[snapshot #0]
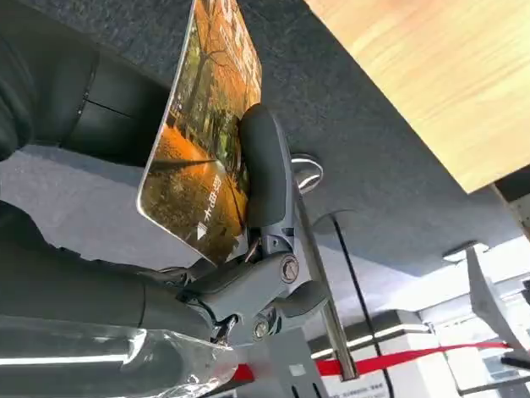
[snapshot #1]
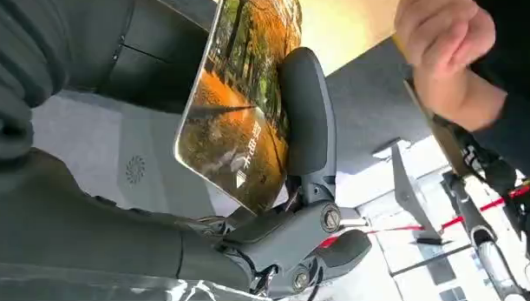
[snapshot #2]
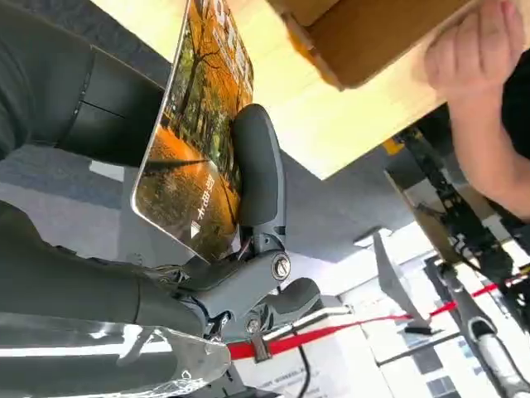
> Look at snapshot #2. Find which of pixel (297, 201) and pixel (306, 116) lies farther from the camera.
Pixel (297, 201).
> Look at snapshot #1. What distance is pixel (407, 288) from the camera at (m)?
~5.23 m.
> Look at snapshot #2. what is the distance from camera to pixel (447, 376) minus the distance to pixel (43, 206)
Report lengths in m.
~3.29 m.
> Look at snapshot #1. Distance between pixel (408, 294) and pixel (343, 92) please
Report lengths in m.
~4.08 m.
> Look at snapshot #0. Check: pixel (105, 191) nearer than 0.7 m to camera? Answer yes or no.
No.
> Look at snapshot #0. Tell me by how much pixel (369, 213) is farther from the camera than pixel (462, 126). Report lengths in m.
~1.88 m.
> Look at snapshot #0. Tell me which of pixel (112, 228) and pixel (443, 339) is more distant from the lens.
Pixel (443, 339).
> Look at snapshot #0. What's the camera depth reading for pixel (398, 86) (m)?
~0.32 m.
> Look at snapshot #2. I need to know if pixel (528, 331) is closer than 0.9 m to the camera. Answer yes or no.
No.
